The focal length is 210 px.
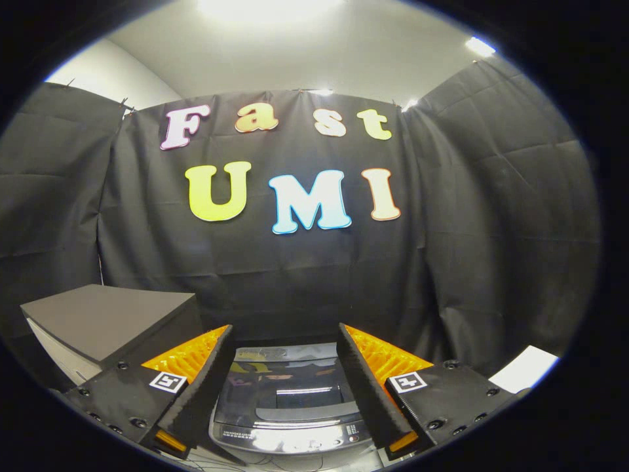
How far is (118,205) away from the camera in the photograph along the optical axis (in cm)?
62.0

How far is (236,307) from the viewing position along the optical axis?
77.0cm

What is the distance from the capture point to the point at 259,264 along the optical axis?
79.1 cm

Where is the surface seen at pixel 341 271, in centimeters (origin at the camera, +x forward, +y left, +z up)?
(81.2, -10.8, -15.9)

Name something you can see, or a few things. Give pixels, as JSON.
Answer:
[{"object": "washing machine", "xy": [289, 409]}, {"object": "grey box", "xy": [112, 321]}, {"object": "white sheet", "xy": [525, 369]}]

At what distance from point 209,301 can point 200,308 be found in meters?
0.059

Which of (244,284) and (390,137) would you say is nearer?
(244,284)

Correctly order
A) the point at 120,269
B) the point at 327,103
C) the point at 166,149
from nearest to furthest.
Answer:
the point at 120,269 → the point at 166,149 → the point at 327,103

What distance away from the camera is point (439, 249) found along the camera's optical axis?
802 millimetres

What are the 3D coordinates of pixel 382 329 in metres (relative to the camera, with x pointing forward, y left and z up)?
(0.808, -0.312, -0.464)

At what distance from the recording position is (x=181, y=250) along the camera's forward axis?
29.00 inches

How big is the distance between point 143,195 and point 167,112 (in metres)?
0.558

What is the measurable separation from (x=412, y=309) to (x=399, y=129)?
102.6 cm

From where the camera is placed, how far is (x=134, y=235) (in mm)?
656

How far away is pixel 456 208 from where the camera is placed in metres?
0.744

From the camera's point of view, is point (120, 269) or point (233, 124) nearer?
point (120, 269)

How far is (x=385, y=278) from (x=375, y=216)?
0.967 ft

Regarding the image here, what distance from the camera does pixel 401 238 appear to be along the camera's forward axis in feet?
2.787
